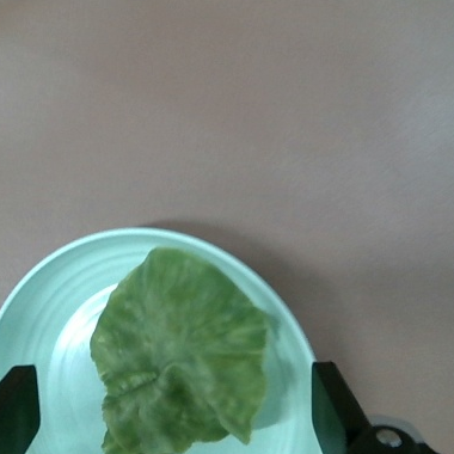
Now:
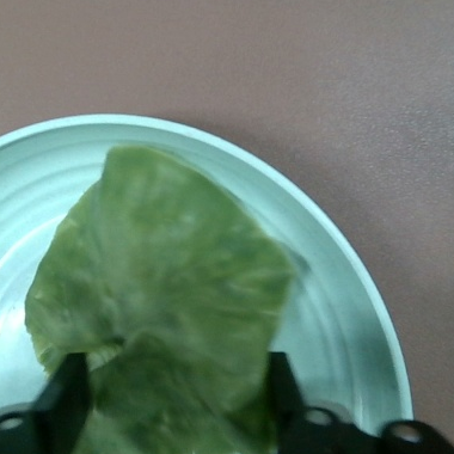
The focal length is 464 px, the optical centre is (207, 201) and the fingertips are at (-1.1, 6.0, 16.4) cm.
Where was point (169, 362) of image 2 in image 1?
[189, 383]
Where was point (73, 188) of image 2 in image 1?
[121, 267]
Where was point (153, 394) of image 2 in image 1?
[179, 402]
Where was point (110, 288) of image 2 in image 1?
[149, 337]
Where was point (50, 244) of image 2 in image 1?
[106, 304]
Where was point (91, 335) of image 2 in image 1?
[136, 365]
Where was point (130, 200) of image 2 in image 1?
[168, 283]
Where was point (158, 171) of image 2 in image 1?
[185, 265]
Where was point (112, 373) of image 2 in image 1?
[152, 389]
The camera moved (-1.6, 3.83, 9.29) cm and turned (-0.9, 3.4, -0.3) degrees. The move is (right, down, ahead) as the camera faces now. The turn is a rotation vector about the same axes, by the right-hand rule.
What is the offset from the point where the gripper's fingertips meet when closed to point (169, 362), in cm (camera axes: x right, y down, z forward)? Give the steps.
In image 1: (189, 383)
Lens distortion: small, but there's too little parallax to triangulate reliably
Estimated depth ≈ 14.7 cm
Right of the camera = (x - centre x) * depth / focal length = (169 - 207) * 14.7 / 464 = -1.2 cm
Down from the camera = (y - centre y) * depth / focal length = (362 - 201) * 14.7 / 464 = 5.1 cm
From the fingertips = (right, down, depth) - fingertips = (-1.2, 5.1, 14.7) - (-1.1, 6.0, 16.4) = (-0.1, -0.9, -1.7) cm
Is that point where the fingertips would close? maybe
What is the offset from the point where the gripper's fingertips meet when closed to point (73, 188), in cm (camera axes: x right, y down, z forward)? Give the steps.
In image 1: (121, 267)
Lens distortion: small
With the camera's turn undone = (121, 267) rotated by (0.9, -3.4, 0.3) degrees = (92, 260)
Disparity in y = 260 - 188 = 72 px
Pixels from centre = 260 - 201 = 59 px
Depth = (focal length * move down - pixels from centre * move ahead) / disparity = (464 * 3.83 - 59 * 9.29) / 72 = (1777.12 - 548.11) / 72 = 1229.01 / 72 = 17.1 cm
Right of the camera = (x - centre x) * depth / focal length = (73 - 207) * 17.1 / 464 = -4.9 cm
Down from the camera = (y - centre y) * depth / focal length = (188 - 201) * 17.1 / 464 = -0.5 cm
From the fingertips = (right, down, depth) - fingertips = (-4.9, -0.5, 17.1) - (-1.1, 6.0, 16.4) = (-3.8, -6.5, 0.7) cm
Is that point where the fingertips would close? no
